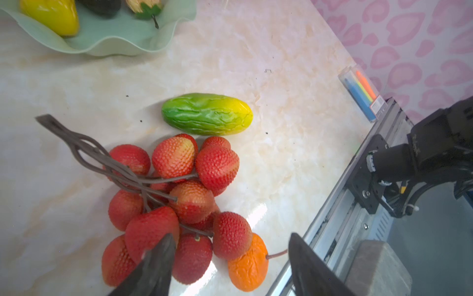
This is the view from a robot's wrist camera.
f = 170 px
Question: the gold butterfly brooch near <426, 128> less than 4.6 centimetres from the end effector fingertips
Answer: no gold butterfly brooch in view

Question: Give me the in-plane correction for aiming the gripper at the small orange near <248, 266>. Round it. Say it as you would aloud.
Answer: right by two centimetres, down by eight centimetres

